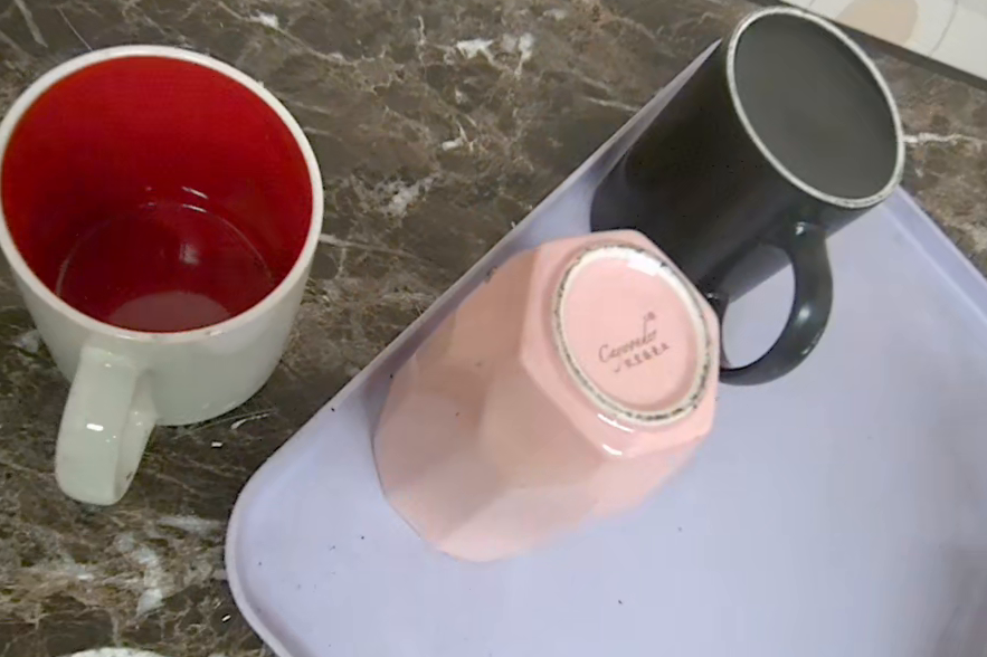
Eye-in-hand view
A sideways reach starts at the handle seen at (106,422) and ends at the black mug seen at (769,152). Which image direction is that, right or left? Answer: Right
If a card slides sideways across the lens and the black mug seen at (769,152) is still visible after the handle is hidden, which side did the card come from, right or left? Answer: Left
